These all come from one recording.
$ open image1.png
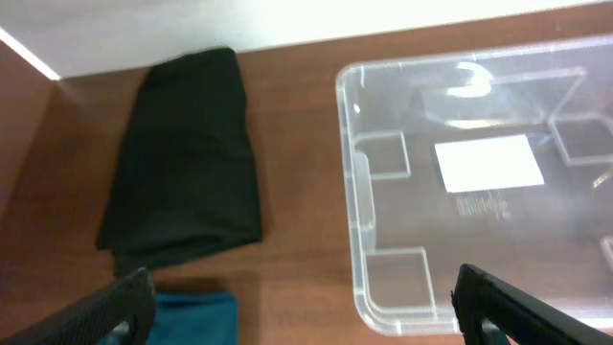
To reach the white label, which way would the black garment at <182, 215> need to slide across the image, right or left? Right
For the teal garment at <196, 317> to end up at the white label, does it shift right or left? Right
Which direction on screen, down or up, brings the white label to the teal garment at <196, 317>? Down
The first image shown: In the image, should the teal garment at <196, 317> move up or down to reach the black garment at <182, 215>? Up
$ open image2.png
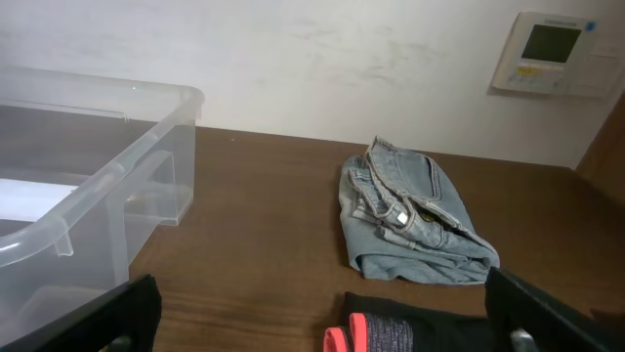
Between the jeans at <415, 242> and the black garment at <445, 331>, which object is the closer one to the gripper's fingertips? The black garment
